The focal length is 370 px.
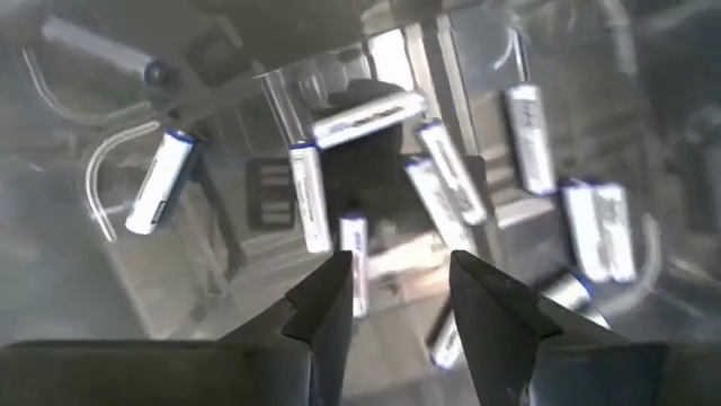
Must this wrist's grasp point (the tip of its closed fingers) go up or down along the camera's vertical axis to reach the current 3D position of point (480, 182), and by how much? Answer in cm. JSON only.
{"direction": "up", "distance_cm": 2.8}

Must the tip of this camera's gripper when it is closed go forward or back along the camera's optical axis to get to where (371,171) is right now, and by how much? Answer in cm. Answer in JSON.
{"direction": "forward", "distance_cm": 4.2}

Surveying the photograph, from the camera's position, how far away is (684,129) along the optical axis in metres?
0.151

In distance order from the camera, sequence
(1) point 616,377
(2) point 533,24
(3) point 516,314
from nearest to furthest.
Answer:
1. (1) point 616,377
2. (3) point 516,314
3. (2) point 533,24

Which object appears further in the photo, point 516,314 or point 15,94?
point 15,94

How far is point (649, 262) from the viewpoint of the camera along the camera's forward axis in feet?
0.529

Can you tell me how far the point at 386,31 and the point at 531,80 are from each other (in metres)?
0.062

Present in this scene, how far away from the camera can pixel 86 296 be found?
16.3cm

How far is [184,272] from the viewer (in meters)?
0.160

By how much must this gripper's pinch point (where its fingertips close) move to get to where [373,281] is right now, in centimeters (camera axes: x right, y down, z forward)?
(-0.5, 1.5, 5.1)

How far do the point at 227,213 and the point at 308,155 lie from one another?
45mm

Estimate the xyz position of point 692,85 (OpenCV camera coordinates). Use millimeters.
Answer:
(136, -49, 148)

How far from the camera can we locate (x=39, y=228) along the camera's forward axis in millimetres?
157

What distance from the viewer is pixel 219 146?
0.495ft

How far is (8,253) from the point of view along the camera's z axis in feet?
0.520

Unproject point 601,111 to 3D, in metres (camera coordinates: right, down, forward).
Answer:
(0.099, -0.038, 0.149)

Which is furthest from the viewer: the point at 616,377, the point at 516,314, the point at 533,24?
the point at 533,24

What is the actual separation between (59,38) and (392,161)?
0.141 m

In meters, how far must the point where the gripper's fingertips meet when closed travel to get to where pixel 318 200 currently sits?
0.051

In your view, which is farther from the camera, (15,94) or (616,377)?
(15,94)

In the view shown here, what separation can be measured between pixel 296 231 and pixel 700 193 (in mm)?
175

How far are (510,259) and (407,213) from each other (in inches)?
2.01

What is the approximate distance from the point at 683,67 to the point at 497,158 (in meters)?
0.082

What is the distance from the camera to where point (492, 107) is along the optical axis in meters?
0.148

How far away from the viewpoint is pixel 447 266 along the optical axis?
15.7 centimetres

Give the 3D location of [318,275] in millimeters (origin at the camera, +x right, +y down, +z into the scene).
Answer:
(-10, 17, 84)

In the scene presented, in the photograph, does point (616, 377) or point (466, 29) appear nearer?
point (616, 377)
